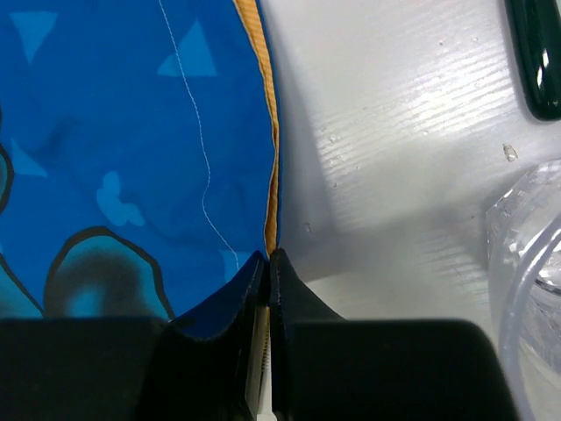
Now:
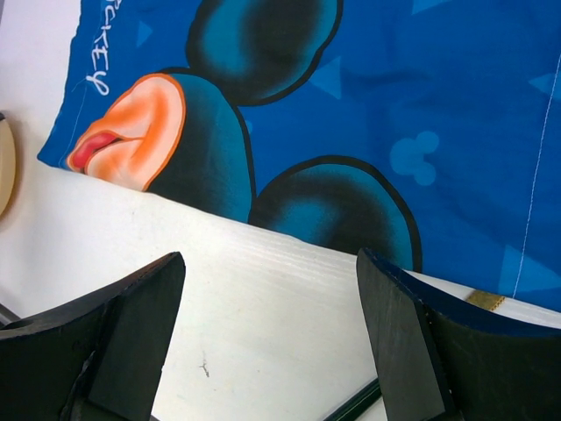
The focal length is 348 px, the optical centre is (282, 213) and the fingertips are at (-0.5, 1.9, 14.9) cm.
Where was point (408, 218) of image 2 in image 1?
[150, 264]
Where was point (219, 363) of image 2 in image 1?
out of view
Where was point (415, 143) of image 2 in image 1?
[106, 190]
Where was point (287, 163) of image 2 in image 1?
[45, 264]
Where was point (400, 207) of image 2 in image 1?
[142, 256]
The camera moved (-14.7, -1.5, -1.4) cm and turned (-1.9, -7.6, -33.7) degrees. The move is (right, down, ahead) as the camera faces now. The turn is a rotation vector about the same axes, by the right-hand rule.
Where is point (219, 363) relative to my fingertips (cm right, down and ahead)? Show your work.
In image 1: out of view, so can't triangulate
Estimated depth ≈ 30.7 cm
Right of the camera ≈ -5.6 cm
Down from the camera ≈ 13.4 cm
From the fingertips = (right, down, depth) - fingertips = (-5.6, 13.4, 30.7) - (-0.5, 1.9, 14.9) = (-5.1, 11.5, 15.8) cm
Would the fingertips close on that exact spot? no
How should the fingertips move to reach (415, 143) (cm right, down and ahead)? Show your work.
In image 1: (106, 190)
Lens distortion: small
Without the rotation = (106, 190) rotated by (1.9, 7.6, 33.7) degrees = (200, 103)
Disparity in x = 200 - 415 = -215 px
Pixels from centre = 200 - 282 = -82 px
Depth = (focal length × move right - pixels from centre × move ahead) / disparity = (348 × (-14.7) - (-82) × (-1.4)) / (-215) = (-5115.6 - 114.8) / (-215) = -5230.4 / (-215) = 24.3 cm
Right of the camera = (x - centre x) × depth / focal length = (415 - 282) × 24.3 / 348 = 9.3 cm
Down from the camera = (y - centre y) × depth / focal length = (143 - 213) × 24.3 / 348 = -4.9 cm
From the fingertips = (right, down, depth) - fingertips = (9.3, -4.9, 24.3) - (-0.5, 1.9, 14.9) = (9.8, -6.8, 9.4) cm
Would the fingertips close on that exact spot? no
